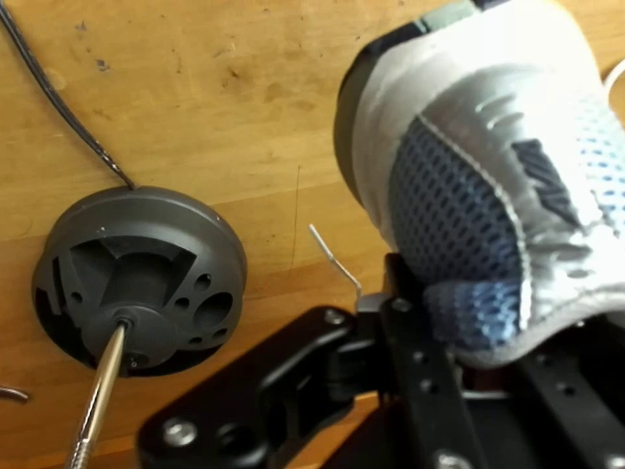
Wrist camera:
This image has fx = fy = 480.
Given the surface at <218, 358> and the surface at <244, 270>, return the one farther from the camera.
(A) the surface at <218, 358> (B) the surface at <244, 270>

(A) the surface at <218, 358>

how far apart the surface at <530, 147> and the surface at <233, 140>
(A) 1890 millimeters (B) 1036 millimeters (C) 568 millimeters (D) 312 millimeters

(D) 312 millimeters

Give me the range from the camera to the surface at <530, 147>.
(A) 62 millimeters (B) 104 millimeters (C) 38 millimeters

(B) 104 millimeters

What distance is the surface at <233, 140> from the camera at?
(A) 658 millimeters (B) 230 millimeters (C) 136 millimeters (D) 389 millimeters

(D) 389 millimeters

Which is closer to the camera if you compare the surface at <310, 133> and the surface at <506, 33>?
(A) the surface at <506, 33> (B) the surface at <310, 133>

(A) the surface at <506, 33>

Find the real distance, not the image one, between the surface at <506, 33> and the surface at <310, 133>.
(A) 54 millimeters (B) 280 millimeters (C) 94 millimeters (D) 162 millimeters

(B) 280 millimeters

